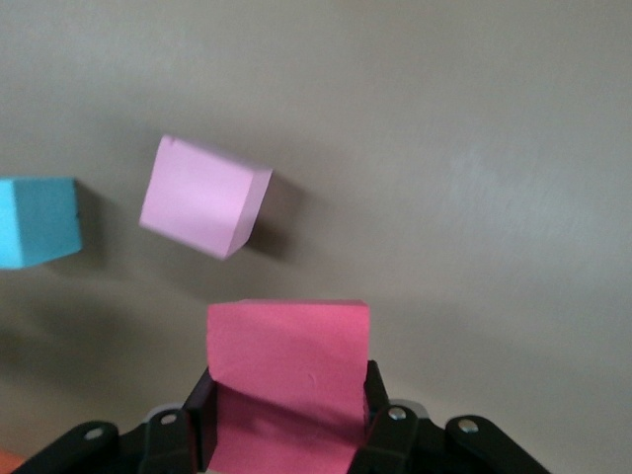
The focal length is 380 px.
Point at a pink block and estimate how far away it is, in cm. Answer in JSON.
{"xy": [204, 193], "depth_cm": 24.2}
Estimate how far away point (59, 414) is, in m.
0.35
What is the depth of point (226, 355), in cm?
13.4
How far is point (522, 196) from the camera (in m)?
0.28
